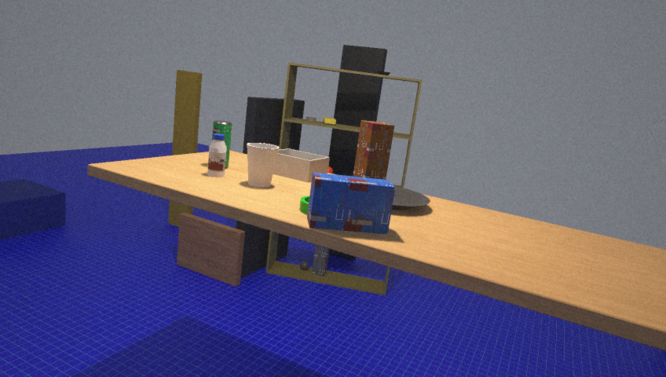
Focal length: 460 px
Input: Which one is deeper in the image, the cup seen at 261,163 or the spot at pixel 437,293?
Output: the spot at pixel 437,293
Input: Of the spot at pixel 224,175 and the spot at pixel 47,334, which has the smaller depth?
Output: the spot at pixel 224,175
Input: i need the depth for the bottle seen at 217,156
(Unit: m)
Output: 1.21 m
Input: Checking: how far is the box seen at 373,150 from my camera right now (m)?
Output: 1.28 m
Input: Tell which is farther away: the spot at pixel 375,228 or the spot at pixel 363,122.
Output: the spot at pixel 363,122
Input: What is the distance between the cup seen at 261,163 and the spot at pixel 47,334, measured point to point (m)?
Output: 1.44 m
